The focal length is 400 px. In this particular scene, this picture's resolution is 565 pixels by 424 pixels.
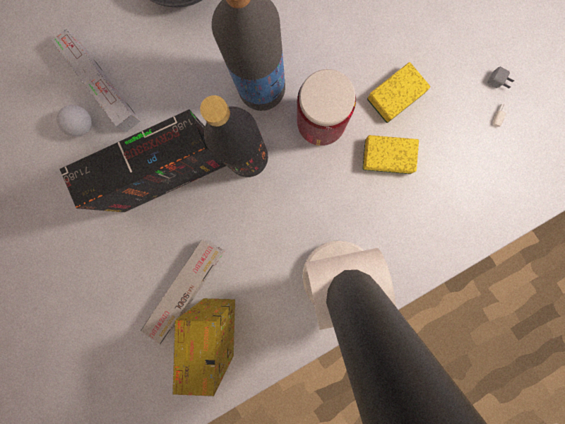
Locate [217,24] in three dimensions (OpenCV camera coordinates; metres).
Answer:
(-0.079, -0.231, 0.488)

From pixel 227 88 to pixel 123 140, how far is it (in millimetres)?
243

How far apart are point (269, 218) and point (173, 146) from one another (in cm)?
23.1

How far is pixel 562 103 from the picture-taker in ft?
2.356

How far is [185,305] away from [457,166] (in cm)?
54.5

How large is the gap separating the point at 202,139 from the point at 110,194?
6.27 inches

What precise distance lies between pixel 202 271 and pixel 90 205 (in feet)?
0.688

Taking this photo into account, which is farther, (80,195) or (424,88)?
(424,88)

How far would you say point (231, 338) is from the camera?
0.691 m

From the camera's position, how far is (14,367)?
0.737m

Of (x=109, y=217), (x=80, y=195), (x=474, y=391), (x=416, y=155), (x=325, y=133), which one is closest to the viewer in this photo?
(x=80, y=195)

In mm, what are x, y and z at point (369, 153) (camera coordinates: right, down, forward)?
(153, -102, 696)

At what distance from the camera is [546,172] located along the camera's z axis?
715 mm

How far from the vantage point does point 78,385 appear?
732mm

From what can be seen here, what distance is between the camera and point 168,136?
22.66 inches

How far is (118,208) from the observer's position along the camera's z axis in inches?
26.99

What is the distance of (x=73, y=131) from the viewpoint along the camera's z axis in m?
0.706

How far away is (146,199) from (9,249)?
0.933 feet

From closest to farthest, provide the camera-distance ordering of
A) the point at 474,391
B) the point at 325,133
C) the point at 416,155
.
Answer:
the point at 325,133
the point at 416,155
the point at 474,391

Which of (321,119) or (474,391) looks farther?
(474,391)

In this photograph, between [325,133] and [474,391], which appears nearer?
[325,133]

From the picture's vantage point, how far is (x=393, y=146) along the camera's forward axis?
69.4 centimetres

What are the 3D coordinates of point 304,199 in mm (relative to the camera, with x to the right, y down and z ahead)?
(40, -23, 729)
